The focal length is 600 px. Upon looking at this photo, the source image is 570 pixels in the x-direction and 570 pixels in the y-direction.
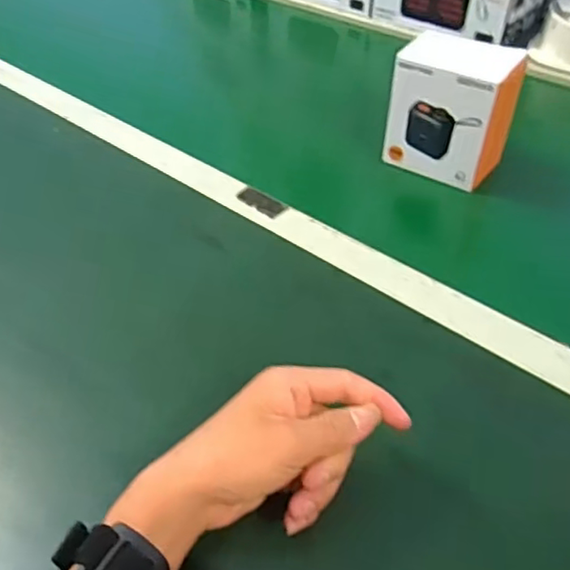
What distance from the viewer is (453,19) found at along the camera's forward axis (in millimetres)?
803

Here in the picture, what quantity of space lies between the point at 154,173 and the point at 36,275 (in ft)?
0.545

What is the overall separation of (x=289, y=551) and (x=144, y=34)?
102.5 centimetres

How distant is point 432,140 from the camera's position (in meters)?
0.594

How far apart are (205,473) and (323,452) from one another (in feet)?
0.213

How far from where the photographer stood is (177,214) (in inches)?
22.52

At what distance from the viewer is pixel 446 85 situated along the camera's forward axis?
55.7cm

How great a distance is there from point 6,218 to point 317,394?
376 millimetres

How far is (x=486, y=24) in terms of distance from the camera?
780 mm

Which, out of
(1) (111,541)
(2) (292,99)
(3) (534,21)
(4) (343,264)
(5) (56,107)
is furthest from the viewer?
(2) (292,99)

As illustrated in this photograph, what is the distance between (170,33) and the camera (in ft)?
3.639

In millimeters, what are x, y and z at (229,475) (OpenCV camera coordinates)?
(-31, 101, 311)

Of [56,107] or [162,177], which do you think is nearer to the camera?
[162,177]

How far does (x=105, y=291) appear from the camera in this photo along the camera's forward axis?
515 millimetres

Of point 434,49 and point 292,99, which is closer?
point 434,49

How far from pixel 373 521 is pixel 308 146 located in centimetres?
75.4

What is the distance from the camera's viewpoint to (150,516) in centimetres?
29.2

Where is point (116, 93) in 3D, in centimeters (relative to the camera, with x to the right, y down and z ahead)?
(-33.0, -36.5, 115.7)

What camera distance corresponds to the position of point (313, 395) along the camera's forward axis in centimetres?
34.4

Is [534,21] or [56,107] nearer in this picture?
[56,107]

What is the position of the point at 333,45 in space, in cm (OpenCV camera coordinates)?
(6.8, -36.0, 94.0)

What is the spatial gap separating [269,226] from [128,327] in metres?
0.157

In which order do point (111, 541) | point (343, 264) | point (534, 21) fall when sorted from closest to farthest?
point (111, 541) < point (343, 264) < point (534, 21)
